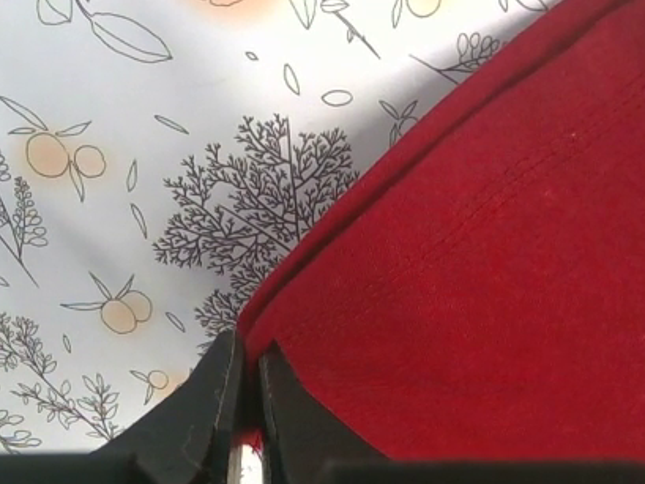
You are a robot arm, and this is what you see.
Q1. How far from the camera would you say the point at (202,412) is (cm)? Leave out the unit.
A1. 9.4

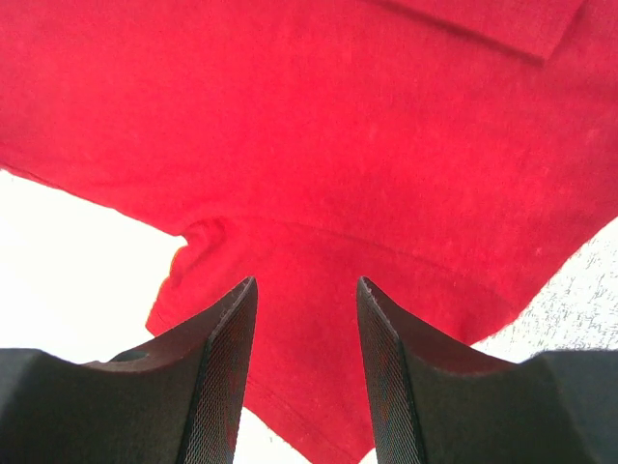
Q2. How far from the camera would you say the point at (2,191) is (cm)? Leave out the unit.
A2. 30.1

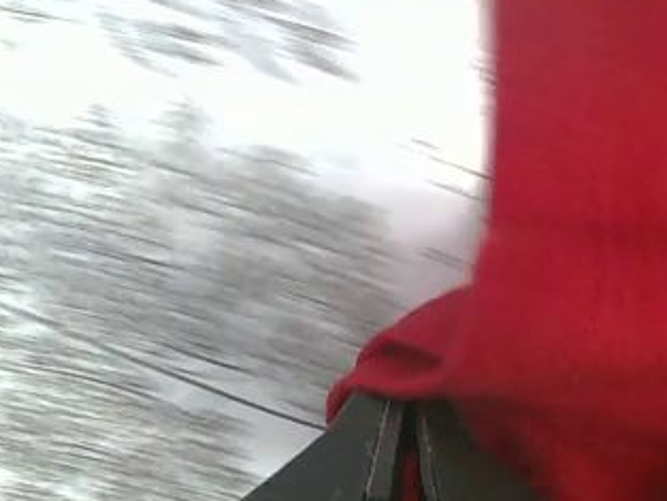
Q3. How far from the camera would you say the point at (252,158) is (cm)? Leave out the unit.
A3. 14.4

